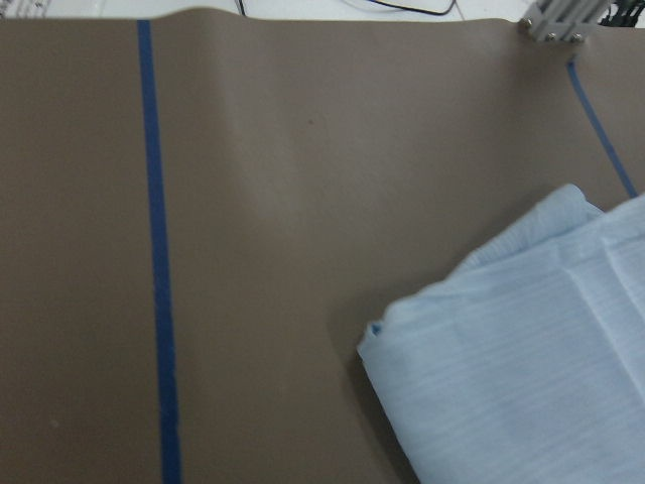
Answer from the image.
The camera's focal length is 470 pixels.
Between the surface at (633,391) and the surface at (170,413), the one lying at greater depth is the surface at (633,391).
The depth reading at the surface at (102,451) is 248 mm.
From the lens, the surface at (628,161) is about 427 mm away.
